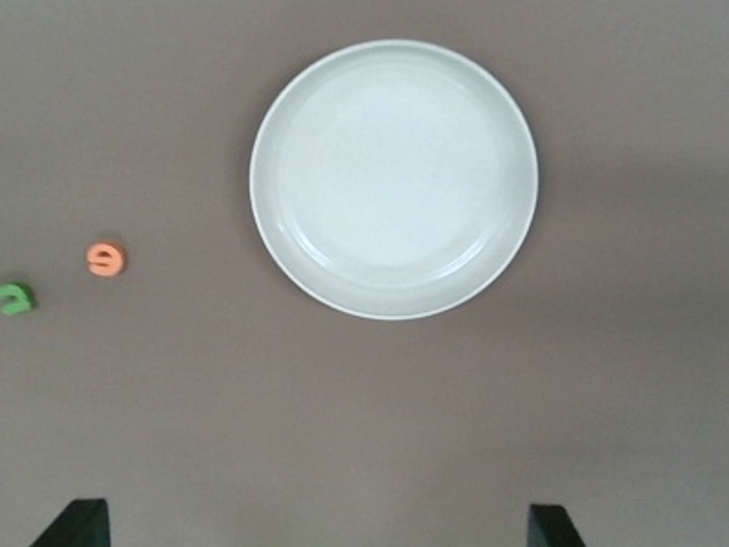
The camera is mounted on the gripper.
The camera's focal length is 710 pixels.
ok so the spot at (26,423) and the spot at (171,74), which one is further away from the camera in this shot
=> The spot at (26,423).
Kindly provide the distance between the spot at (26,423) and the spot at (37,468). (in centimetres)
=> 4.6cm.
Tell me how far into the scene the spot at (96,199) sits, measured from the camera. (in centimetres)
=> 52.4cm.
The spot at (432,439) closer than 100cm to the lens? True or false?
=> True.
